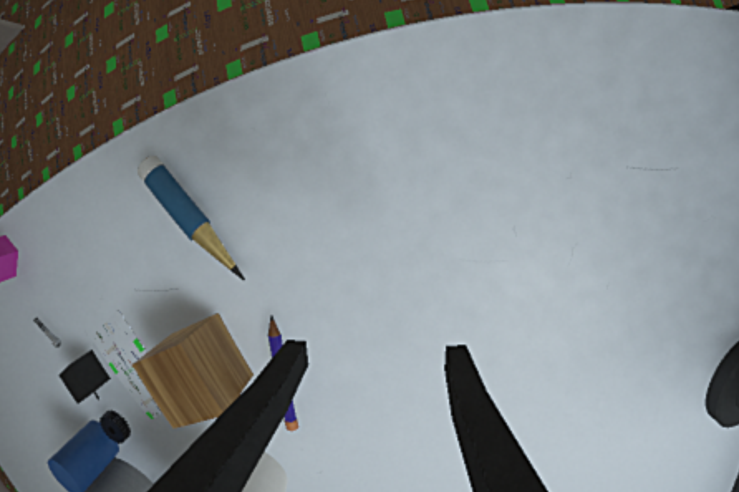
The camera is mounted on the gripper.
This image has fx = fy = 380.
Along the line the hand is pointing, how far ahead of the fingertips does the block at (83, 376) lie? Approximately 3.1 inches.
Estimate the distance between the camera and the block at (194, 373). Approximately 7.0 inches.
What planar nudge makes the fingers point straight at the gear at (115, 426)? 9.9 inches left, 5.8 inches down.
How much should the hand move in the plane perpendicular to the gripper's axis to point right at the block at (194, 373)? 4.3 inches left, 2.0 inches down.
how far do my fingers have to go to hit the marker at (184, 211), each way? 4.8 inches left, 1.4 inches up, 3.6 inches forward.
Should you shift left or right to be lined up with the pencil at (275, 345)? Left.
